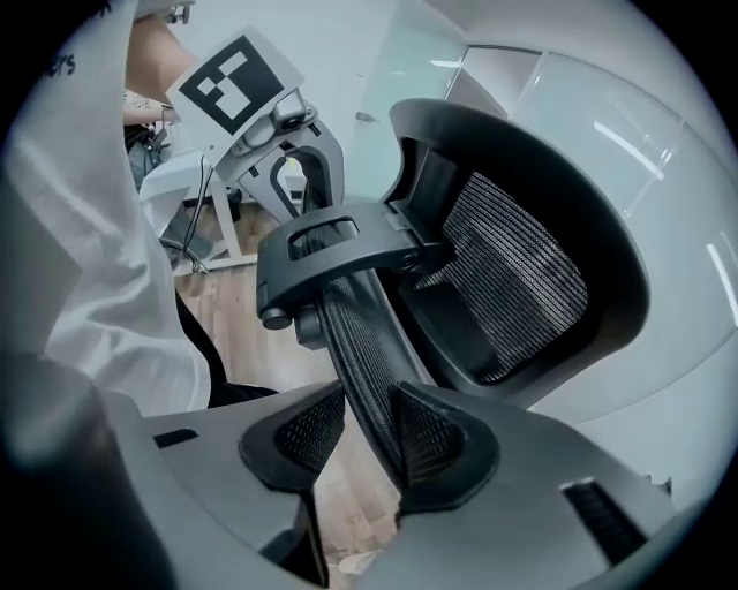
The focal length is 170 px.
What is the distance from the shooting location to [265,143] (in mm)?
113

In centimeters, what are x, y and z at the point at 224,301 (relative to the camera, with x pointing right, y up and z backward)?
(-82.5, -4.6, -81.8)

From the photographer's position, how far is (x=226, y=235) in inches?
30.02

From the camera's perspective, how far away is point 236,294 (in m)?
0.870

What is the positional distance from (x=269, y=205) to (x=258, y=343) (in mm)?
833

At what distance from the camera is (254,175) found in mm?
127

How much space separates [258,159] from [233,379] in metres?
0.913

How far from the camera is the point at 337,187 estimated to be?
18.3cm

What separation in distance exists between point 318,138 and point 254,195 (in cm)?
8.5

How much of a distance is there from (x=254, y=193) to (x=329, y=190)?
0.082m

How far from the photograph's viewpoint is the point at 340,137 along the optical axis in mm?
1270

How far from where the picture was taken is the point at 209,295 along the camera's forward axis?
0.804m

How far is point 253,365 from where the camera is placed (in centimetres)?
70.1

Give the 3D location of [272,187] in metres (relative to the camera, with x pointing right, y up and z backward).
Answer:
(-0.095, 0.104, -0.142)

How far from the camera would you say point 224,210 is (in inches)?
26.25

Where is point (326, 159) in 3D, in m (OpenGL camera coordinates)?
(-0.046, 0.142, -0.156)
